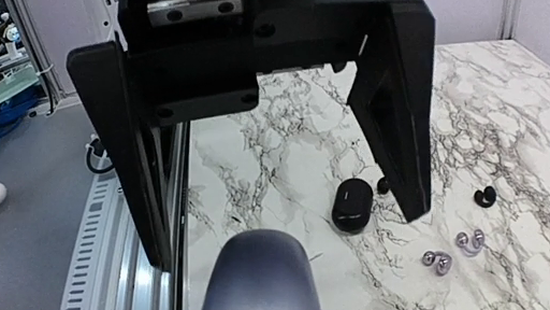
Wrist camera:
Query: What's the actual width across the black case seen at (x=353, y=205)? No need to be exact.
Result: About 4 cm
